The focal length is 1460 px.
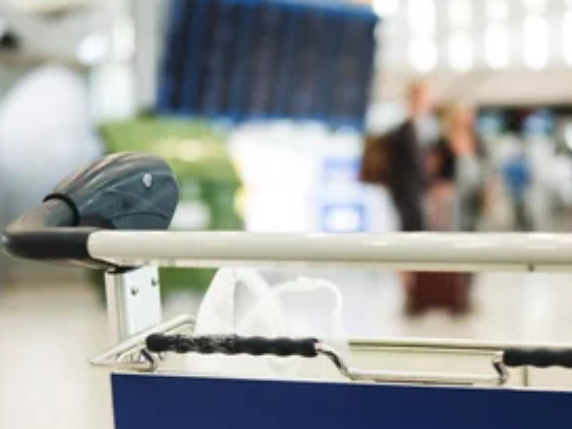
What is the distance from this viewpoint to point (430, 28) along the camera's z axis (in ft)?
119

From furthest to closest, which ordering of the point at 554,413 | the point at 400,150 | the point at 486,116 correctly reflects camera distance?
the point at 486,116 > the point at 400,150 > the point at 554,413

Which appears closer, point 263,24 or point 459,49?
point 263,24

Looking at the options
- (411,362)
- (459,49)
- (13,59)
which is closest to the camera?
(411,362)

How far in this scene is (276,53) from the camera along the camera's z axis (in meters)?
12.2

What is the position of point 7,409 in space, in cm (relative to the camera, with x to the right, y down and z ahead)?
(-130, 91, 683)

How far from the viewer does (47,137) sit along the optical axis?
13018 mm

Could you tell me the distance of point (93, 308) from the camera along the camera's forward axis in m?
12.0

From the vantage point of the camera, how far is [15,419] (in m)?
6.52

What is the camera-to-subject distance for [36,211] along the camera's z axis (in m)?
2.02

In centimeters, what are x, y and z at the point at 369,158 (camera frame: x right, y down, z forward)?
(66, -44, 1159)

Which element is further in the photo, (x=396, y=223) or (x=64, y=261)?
(x=396, y=223)

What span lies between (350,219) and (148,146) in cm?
258

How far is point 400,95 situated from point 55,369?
22457 mm

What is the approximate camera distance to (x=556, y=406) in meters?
1.70

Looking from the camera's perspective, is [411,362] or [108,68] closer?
[411,362]

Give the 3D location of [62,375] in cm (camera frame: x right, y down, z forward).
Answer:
(-120, 86, 787)

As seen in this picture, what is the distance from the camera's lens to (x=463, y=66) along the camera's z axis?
117ft

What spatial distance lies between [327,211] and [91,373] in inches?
219

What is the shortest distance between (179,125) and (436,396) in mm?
10138

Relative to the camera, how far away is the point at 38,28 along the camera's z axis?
1390 cm

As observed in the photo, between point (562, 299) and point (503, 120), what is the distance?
60.2ft

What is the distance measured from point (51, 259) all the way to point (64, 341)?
25.4 ft
